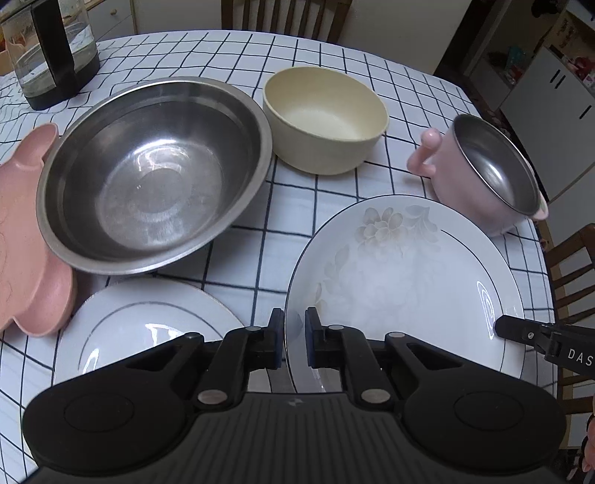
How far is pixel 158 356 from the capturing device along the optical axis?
78 millimetres

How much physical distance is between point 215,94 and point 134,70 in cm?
21.5

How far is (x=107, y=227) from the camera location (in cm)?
19.5

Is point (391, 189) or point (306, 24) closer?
point (391, 189)

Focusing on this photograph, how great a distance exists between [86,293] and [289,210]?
0.596 ft

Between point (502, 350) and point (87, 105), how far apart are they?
52.1 centimetres

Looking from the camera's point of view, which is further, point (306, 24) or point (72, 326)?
point (306, 24)

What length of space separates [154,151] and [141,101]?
5.2 centimetres

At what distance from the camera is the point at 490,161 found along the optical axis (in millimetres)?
252

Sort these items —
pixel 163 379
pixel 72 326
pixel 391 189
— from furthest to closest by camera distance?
pixel 391 189 → pixel 72 326 → pixel 163 379

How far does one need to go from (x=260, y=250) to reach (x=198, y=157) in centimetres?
10.6

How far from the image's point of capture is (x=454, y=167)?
0.693ft

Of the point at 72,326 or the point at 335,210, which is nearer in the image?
the point at 72,326

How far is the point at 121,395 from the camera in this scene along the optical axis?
2.04 inches

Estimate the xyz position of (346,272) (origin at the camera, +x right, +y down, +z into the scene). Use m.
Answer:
(0.035, 0.017, 0.187)

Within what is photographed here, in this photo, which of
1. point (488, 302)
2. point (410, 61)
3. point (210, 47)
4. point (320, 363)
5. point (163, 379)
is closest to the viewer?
point (163, 379)

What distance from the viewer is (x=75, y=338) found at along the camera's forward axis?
0.154 meters

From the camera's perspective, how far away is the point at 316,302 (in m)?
0.172

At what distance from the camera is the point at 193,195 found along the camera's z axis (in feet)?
0.718

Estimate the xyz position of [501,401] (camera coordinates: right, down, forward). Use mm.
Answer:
(51, 37, 46)

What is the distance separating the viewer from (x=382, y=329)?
0.613 ft

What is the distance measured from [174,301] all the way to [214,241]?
0.055 m

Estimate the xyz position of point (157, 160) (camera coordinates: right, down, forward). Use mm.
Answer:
(-128, -82, 228)
